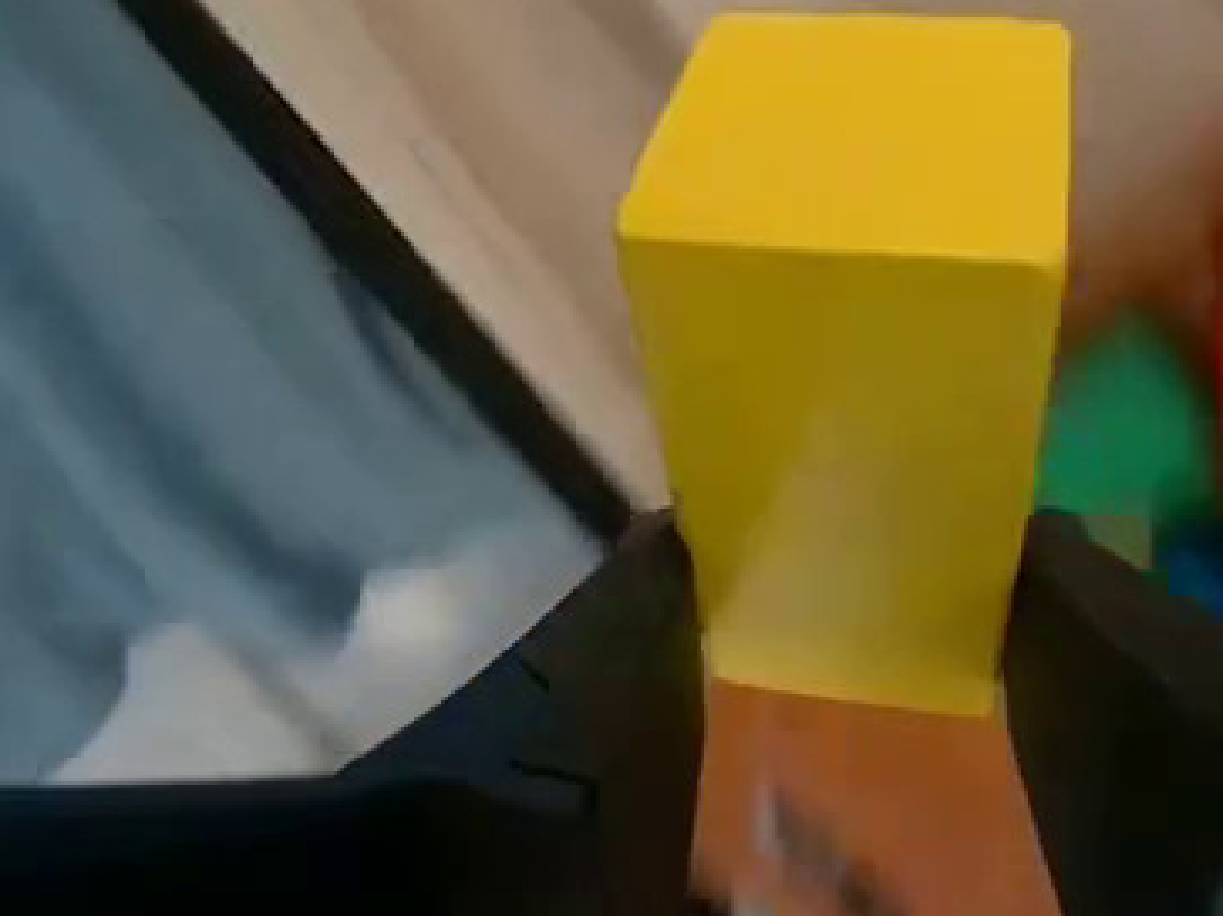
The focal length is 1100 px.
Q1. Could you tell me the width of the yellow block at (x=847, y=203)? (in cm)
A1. 2.9 cm.

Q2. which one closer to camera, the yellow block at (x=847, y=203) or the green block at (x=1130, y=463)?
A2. The yellow block.

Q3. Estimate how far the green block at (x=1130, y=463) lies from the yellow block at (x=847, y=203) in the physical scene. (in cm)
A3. 15.1 cm.

